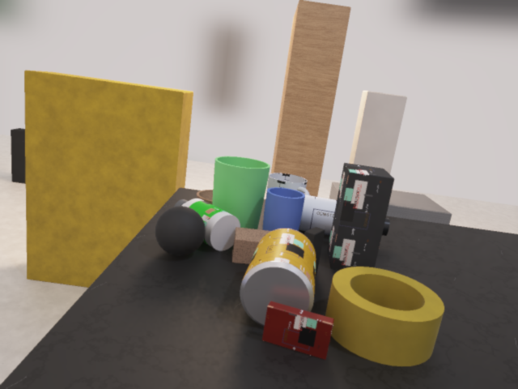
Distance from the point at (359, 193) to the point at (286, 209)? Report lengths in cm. Around 11.3 cm.
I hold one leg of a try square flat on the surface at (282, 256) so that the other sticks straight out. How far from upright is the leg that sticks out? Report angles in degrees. Around 1 deg.
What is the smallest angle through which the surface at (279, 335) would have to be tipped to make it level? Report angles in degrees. Around 90 deg.
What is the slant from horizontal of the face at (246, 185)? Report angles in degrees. Around 87 deg.
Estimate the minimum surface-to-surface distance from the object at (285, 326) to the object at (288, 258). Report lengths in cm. Around 0.9 cm.
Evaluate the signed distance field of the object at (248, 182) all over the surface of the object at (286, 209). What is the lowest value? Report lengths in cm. Around 0.9 cm.
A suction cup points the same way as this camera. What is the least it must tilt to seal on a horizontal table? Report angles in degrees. Around 75 deg.
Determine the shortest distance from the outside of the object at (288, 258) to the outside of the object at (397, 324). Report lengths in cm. Around 1.8 cm.
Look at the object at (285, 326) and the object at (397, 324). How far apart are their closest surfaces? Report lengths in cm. Around 2.3 cm.
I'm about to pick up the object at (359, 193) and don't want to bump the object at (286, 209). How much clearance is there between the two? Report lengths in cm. Around 4.9 cm.
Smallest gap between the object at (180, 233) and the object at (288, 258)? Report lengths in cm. Around 7.9 cm.
